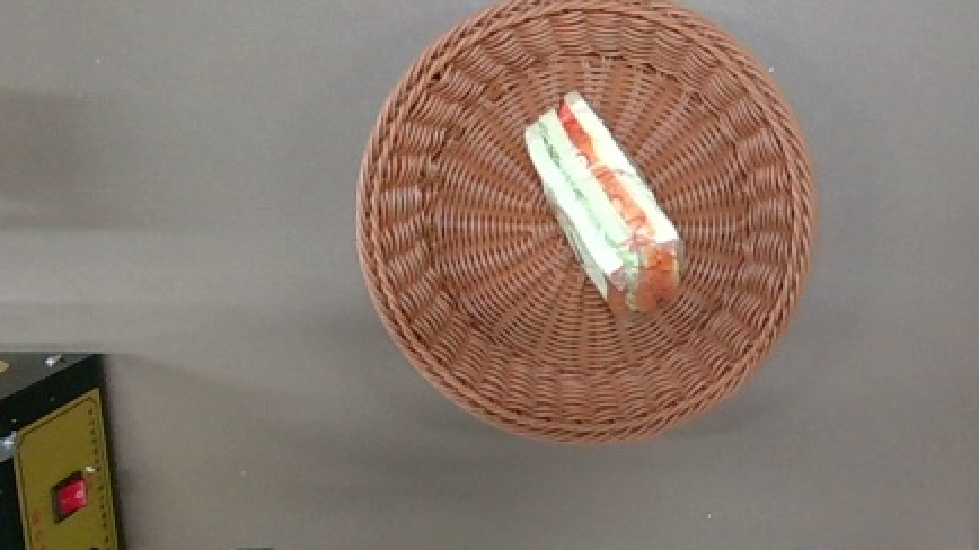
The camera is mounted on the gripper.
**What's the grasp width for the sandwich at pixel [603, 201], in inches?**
2 in

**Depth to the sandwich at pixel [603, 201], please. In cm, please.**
51 cm

